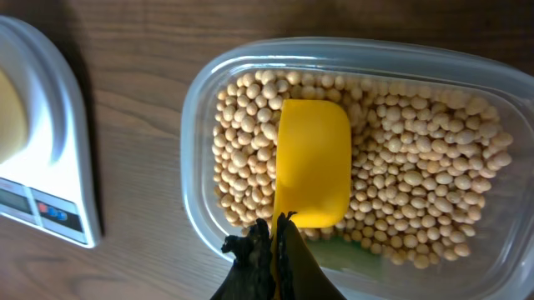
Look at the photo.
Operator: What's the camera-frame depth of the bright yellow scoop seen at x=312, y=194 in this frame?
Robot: ~0.109 metres
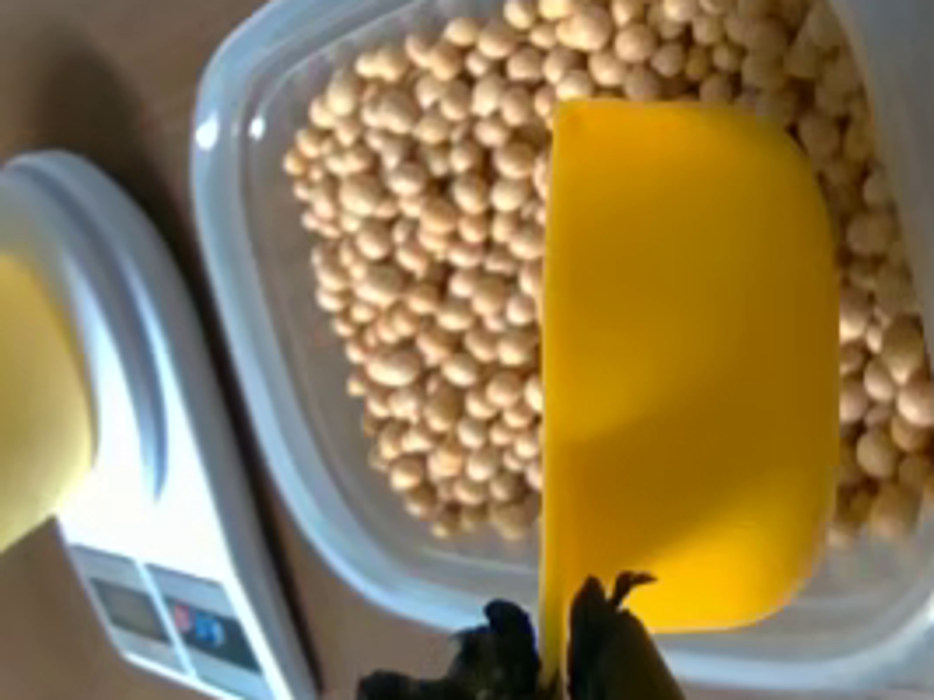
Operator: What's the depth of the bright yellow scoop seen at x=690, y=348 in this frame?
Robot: ~0.111 metres
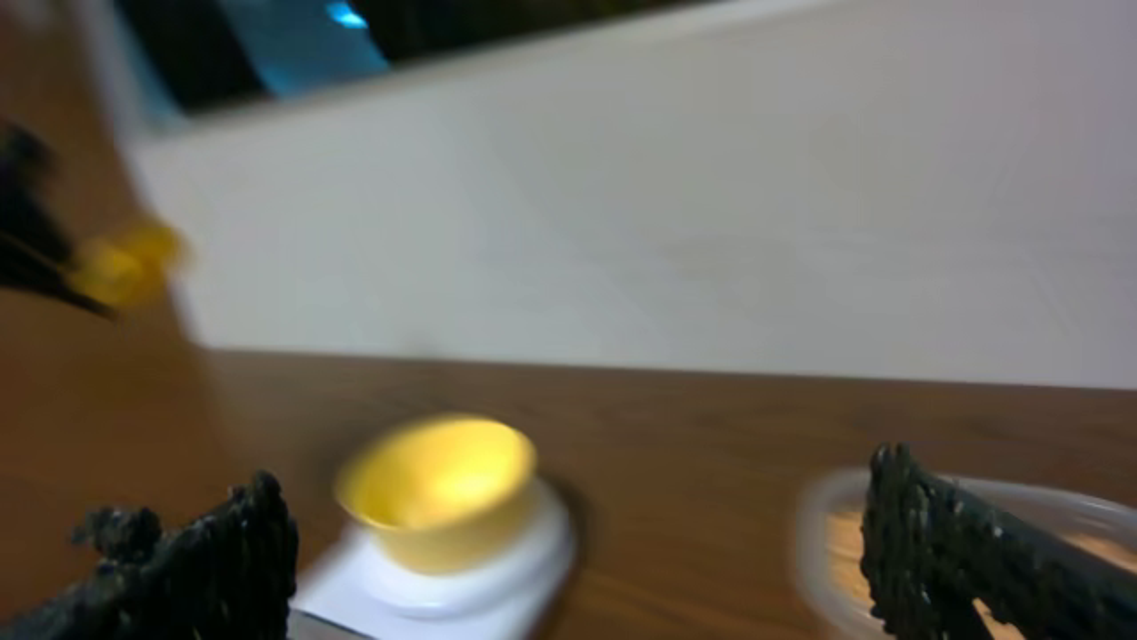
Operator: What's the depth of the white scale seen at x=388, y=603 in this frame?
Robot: ~0.340 metres
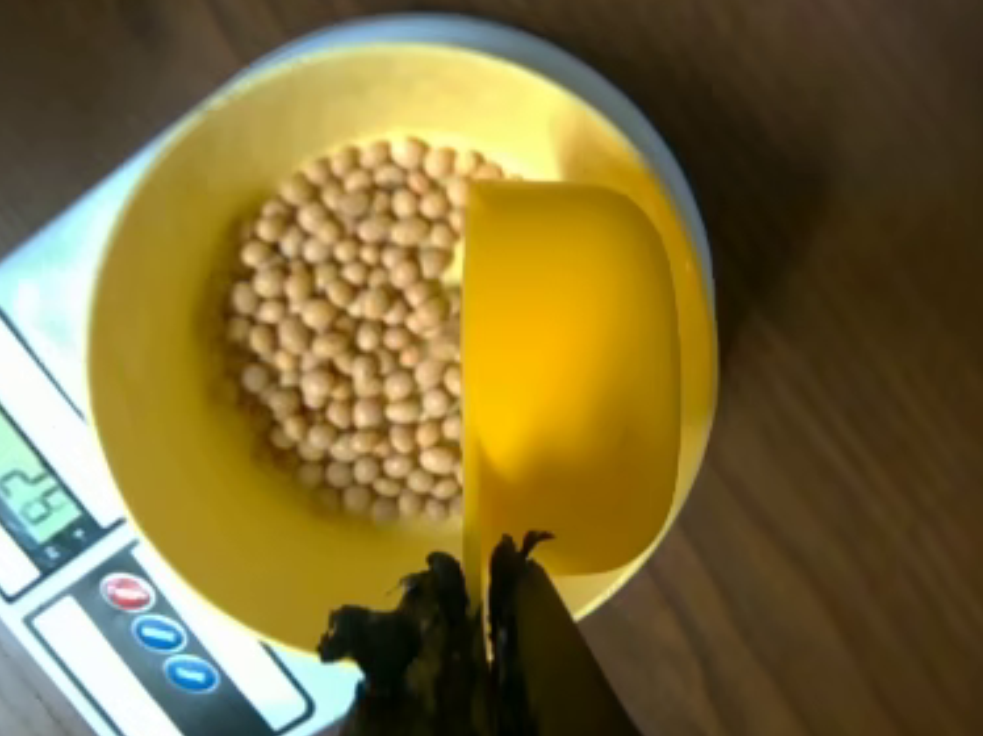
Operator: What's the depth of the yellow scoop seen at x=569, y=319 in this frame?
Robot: ~0.111 metres
